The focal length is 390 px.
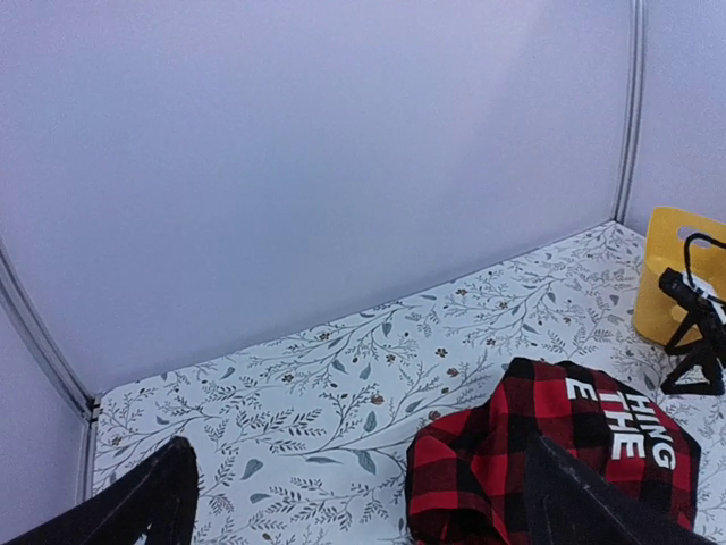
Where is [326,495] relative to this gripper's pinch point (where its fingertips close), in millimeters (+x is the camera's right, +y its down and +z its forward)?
(-35, 185, 260)

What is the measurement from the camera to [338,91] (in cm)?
45.8

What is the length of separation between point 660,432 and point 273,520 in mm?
406

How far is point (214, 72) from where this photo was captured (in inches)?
15.37

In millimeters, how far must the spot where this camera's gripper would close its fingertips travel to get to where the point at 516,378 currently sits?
306

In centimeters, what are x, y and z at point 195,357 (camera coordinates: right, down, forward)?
(-25.2, 13.8, 54.7)

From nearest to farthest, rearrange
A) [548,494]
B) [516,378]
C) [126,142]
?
[548,494], [516,378], [126,142]

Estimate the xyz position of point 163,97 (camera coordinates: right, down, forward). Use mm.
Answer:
(-226, -197, 379)

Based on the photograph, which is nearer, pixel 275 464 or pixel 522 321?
pixel 275 464

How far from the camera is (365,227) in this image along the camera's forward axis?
56.3 centimetres

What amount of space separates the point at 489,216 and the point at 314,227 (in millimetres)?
315

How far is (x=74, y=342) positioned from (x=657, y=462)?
0.726m

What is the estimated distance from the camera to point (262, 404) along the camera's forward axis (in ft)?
1.535

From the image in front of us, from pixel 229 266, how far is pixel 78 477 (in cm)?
39.0

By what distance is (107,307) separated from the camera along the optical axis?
45.7 cm

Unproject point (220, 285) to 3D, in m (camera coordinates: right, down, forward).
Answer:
(-0.193, 0.025, 0.513)

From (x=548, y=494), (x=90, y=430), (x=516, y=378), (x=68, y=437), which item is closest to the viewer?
(x=548, y=494)

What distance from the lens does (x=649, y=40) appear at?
1.901 ft

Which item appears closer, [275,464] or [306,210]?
[275,464]

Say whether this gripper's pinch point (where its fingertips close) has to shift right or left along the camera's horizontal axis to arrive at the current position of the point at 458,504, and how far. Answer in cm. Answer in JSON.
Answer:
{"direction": "right", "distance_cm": 7.4}

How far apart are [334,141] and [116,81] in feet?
0.937

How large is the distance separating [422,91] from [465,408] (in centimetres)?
42.2

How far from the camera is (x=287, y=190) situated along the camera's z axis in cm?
49.3

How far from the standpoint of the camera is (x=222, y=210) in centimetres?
47.0

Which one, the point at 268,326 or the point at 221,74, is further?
the point at 268,326

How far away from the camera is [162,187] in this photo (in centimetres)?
42.6

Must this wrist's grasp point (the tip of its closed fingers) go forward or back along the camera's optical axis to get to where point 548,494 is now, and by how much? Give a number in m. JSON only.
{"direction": "back", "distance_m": 0.017}
